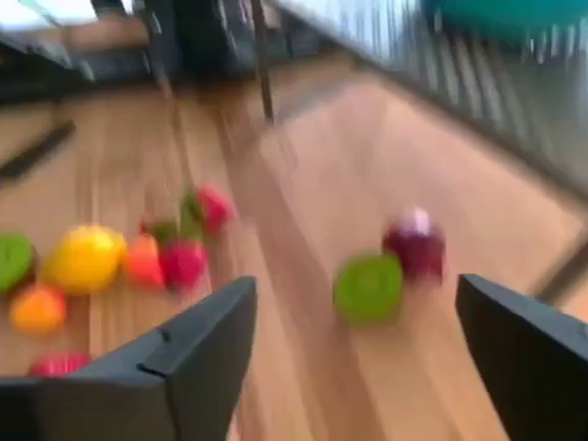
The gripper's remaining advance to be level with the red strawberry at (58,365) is 10 cm.
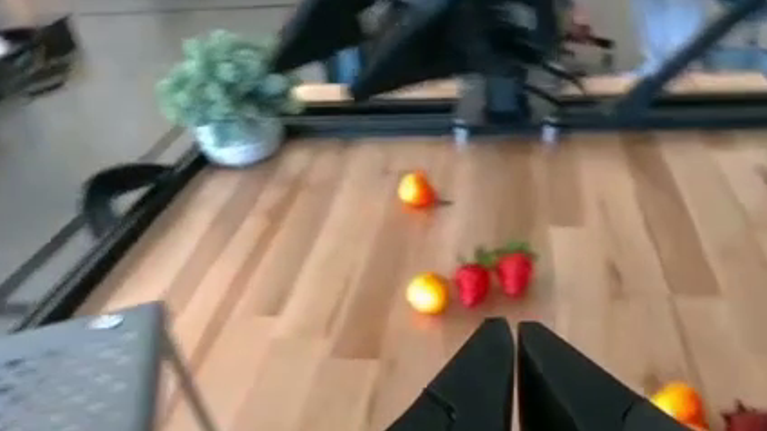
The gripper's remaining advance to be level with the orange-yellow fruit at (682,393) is 21 cm.
